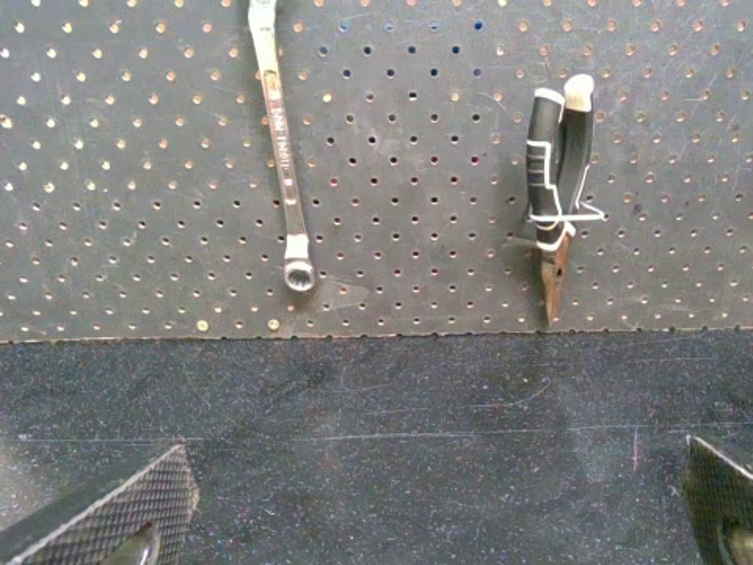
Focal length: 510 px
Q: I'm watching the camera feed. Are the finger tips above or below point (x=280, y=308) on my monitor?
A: below
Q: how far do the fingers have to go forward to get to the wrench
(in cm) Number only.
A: 23.4
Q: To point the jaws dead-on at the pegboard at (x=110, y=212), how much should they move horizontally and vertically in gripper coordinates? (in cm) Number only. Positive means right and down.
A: (-22.4, 3.3)
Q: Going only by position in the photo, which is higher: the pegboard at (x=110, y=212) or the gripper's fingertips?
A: the pegboard at (x=110, y=212)
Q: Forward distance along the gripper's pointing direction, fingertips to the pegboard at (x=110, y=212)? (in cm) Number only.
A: 23.5
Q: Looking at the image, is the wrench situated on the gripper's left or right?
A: left
